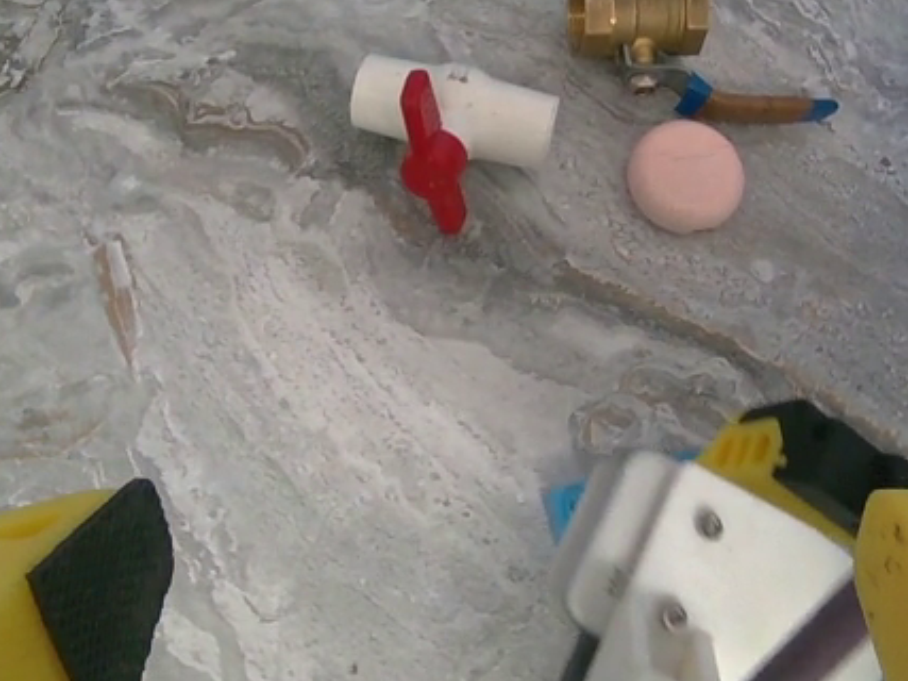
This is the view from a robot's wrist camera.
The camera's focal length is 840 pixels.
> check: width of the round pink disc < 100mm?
Yes.
